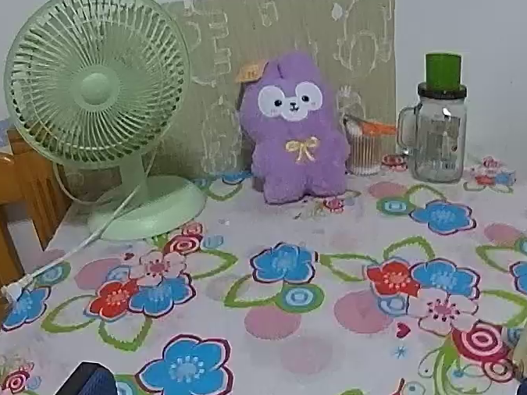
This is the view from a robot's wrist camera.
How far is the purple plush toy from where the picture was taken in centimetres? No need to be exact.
66 centimetres
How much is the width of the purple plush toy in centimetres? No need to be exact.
12 centimetres
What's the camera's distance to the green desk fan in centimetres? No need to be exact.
46 centimetres
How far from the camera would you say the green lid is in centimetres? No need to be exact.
63 centimetres
